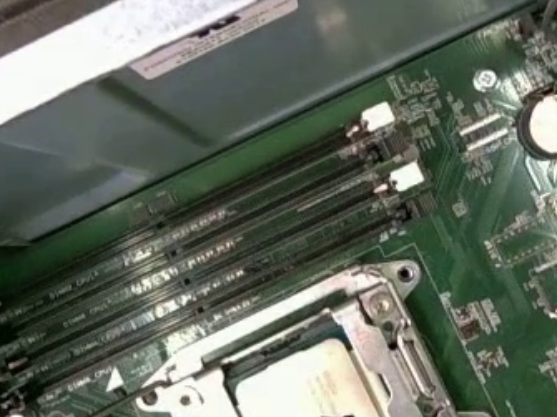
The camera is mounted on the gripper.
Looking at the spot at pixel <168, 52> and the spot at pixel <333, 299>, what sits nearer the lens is the spot at pixel <168, 52>.
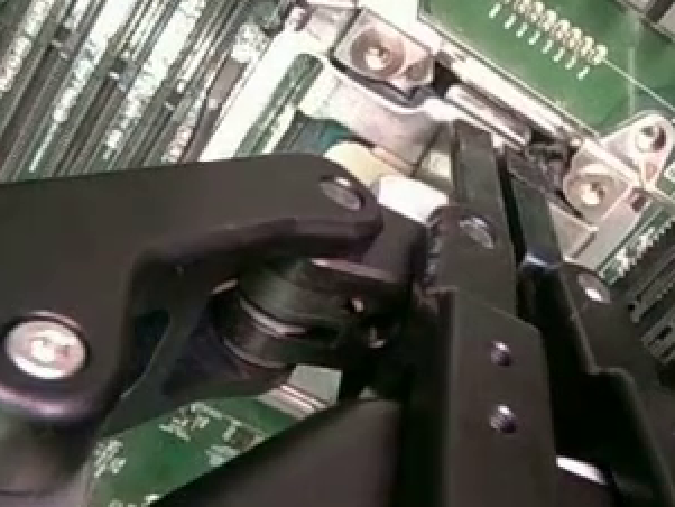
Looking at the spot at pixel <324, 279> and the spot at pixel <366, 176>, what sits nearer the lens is the spot at pixel <324, 279>.
